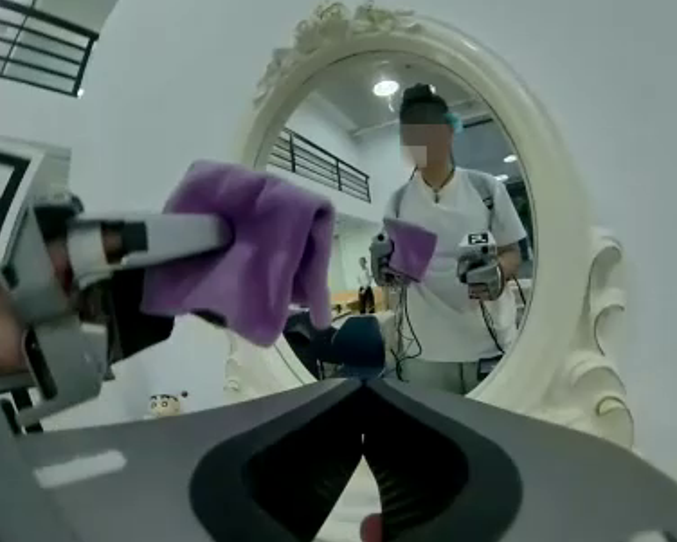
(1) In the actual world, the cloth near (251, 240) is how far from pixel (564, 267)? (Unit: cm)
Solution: Just about 30.0 cm.
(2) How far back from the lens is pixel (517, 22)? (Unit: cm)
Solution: Depth: 22.1 cm.
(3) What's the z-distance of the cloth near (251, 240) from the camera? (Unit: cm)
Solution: 19.0 cm, roughly.
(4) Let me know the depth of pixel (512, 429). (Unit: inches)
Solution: 2.5 in, roughly.
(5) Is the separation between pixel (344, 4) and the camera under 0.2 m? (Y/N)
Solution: N
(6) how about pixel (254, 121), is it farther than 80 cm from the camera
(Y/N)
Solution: N
